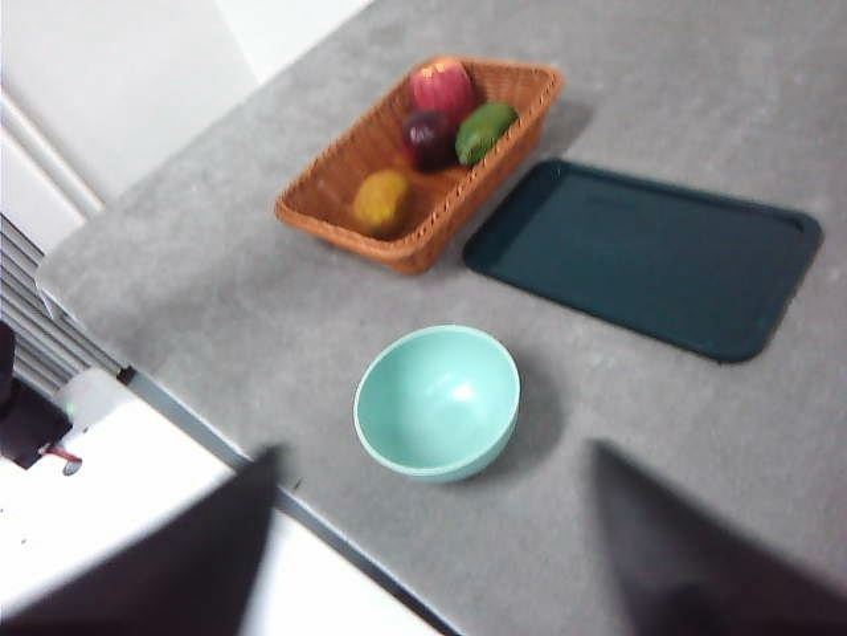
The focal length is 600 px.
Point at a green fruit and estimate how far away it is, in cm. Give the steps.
Position in the image: (486, 125)
Endpoints: (458, 155), (505, 103)
Size in the image = sqrt((505 - 458)**2 + (155 - 103)**2) = 70 px
Actual size ~ 7.1 cm
Depth = focal length * actual size / size in the image = 600 * 7.1 / 70 = 60.9 cm
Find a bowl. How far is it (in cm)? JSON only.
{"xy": [437, 396], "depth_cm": 46.4}
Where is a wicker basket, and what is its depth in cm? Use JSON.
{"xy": [315, 204], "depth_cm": 63.0}
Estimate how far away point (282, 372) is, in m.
0.54
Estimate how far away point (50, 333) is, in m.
1.45
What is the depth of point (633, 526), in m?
0.10
